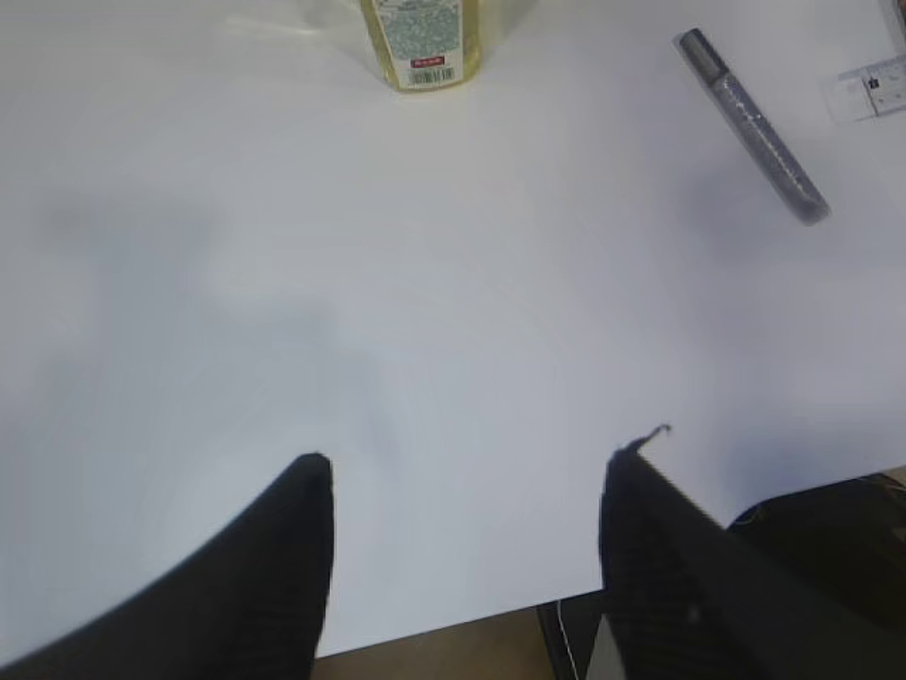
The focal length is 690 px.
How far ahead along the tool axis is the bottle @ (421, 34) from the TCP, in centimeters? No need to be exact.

Roughly 27 cm.

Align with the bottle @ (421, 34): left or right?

Going by the photo, left.

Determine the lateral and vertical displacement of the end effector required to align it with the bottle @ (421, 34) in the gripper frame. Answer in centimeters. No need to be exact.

You'd move 2 cm left and 8 cm up.

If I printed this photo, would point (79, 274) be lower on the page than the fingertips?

No.

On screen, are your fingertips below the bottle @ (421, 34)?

Yes.

